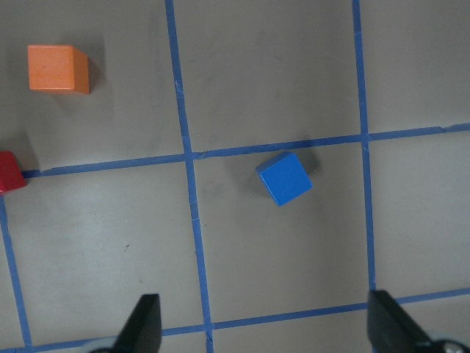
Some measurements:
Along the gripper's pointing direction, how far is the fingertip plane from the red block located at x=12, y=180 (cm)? ~25.3 centimeters
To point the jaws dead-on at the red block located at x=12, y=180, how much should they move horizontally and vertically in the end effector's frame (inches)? left: 11.1 inches; up: 1.0 inches
